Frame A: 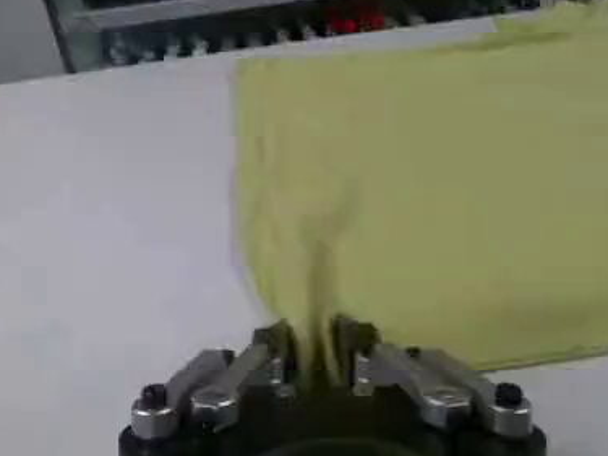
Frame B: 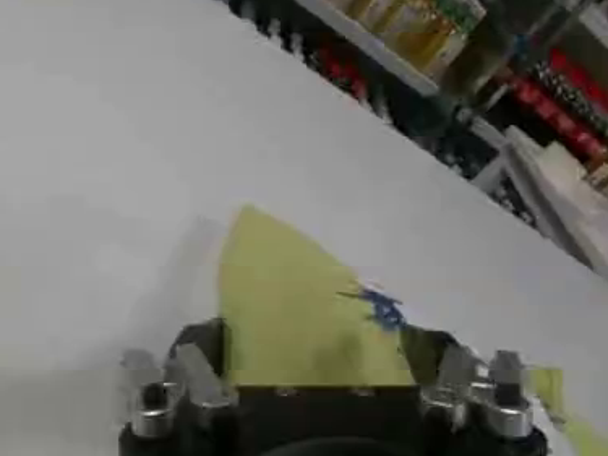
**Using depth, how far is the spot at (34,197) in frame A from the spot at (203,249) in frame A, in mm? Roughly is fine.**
136 millimeters

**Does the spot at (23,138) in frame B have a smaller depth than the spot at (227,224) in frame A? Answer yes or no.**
Yes

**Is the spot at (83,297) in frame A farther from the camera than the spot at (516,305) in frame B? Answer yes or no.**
No

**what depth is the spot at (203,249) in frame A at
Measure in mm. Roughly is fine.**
282 millimeters

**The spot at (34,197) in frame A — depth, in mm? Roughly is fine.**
336 millimeters

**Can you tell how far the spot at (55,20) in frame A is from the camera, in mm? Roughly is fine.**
1119 millimeters

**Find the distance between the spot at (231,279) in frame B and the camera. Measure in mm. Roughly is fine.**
246 millimeters

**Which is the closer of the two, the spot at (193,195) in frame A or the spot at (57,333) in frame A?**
The spot at (57,333) in frame A

